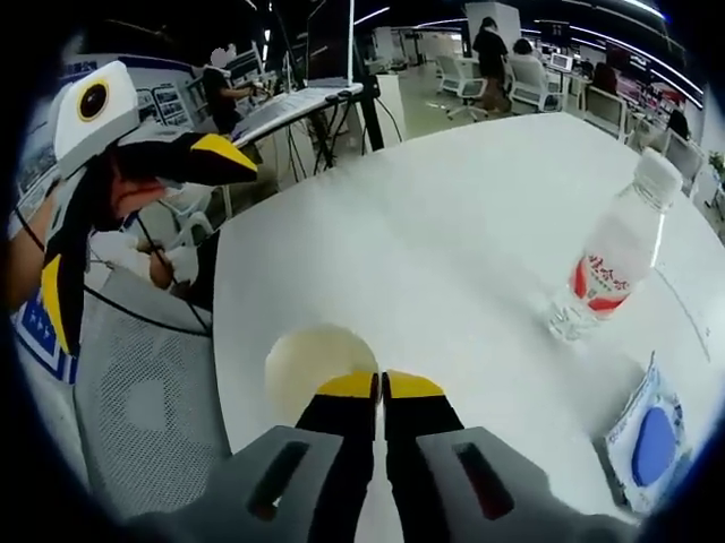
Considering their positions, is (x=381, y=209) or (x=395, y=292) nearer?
(x=395, y=292)

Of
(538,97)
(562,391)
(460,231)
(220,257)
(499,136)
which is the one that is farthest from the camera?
(538,97)

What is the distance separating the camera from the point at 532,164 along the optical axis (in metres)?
0.345

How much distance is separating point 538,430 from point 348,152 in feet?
7.460

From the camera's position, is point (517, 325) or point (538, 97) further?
point (538, 97)

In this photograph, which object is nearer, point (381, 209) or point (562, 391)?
point (562, 391)

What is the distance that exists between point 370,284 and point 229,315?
18.7 cm

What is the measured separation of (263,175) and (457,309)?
141.2 centimetres

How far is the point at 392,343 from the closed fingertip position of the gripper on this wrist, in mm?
78

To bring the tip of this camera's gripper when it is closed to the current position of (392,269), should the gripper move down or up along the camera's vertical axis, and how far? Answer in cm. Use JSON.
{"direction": "up", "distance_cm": 4.8}

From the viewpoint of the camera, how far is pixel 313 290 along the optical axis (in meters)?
0.259

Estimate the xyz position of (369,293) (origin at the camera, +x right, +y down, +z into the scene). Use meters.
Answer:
(-0.006, 0.031, 0.243)

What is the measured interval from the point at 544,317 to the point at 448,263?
118 millimetres

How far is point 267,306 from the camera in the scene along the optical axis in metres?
0.258

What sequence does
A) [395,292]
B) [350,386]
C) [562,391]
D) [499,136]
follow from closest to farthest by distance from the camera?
1. [350,386]
2. [562,391]
3. [395,292]
4. [499,136]

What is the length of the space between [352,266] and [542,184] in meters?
0.324

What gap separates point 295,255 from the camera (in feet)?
0.994

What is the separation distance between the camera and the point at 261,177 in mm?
1251

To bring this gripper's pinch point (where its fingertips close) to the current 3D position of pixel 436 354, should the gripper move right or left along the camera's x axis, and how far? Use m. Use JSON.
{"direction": "right", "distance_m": 0.041}

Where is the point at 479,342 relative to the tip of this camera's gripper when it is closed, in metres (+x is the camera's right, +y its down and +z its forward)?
(0.080, 0.014, 0.059)

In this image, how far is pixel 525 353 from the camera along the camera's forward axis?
0.169m

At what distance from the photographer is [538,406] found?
135 mm

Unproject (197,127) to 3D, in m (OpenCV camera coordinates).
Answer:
(-3.015, -2.307, 2.707)

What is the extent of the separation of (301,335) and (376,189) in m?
0.282

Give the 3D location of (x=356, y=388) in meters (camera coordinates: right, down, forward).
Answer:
(-0.008, 0.054, 0.093)

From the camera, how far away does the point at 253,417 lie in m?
0.172

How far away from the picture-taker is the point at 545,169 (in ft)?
1.088
